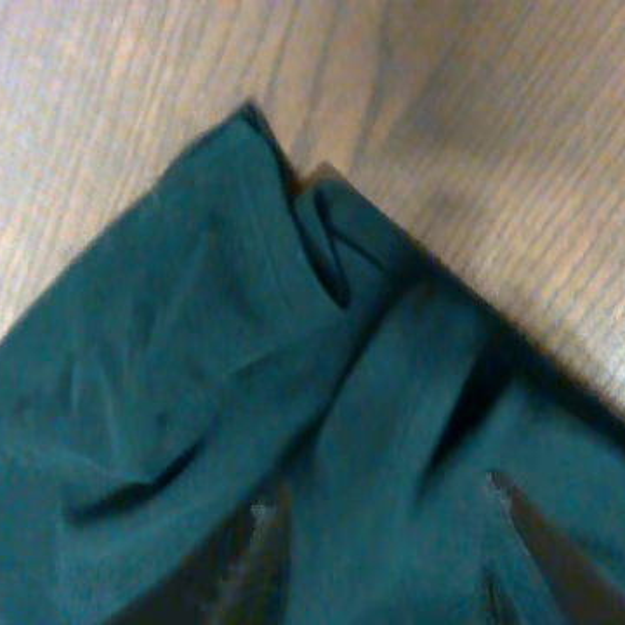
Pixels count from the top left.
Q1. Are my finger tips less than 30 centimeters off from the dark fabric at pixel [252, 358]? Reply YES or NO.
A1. YES.

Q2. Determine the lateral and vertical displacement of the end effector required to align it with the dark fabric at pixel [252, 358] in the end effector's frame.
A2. 5.3 centimeters left / 4.0 centimeters down.

